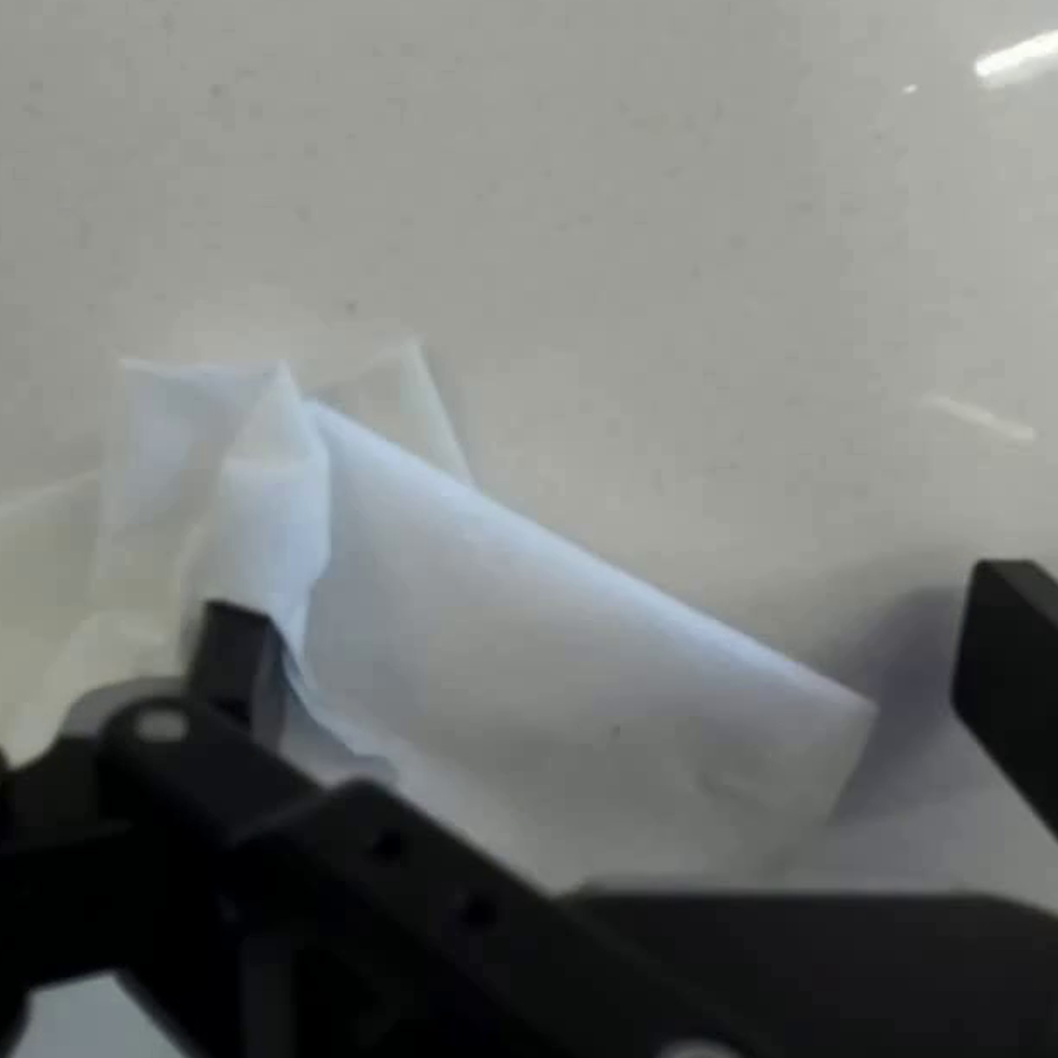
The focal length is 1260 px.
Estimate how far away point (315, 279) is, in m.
0.164
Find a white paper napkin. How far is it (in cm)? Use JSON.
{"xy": [627, 749], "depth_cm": 17.6}
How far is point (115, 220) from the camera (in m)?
0.163
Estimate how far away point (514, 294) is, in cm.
16.3
